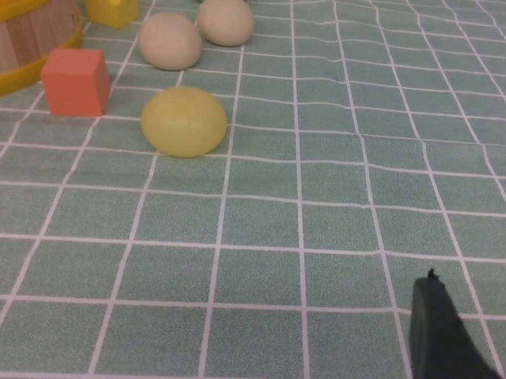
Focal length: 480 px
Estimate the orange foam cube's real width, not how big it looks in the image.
4.8 cm
